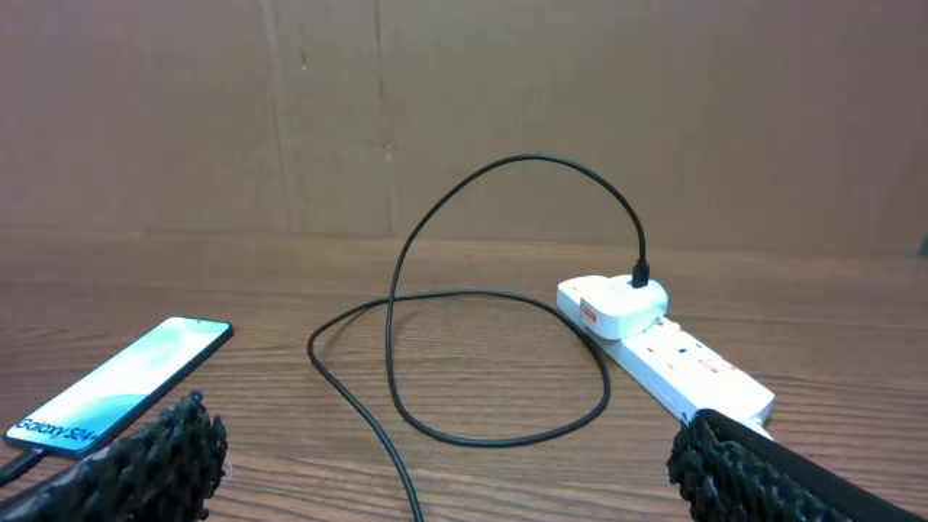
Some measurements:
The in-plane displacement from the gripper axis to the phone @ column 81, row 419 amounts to 27.7 cm left and 17.7 cm down.
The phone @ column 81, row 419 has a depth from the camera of 34.0 cm.
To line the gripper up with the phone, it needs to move 27.7 cm left.
